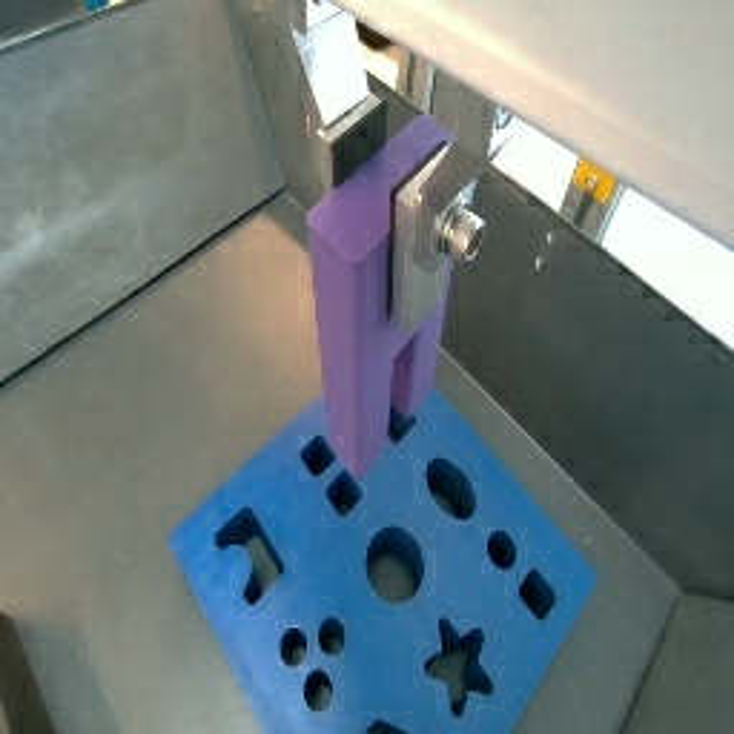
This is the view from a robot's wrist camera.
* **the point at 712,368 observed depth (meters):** 0.31
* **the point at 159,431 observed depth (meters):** 0.42
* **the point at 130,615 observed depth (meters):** 0.35
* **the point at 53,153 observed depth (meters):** 0.44
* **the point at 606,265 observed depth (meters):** 0.34
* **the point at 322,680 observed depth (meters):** 0.31
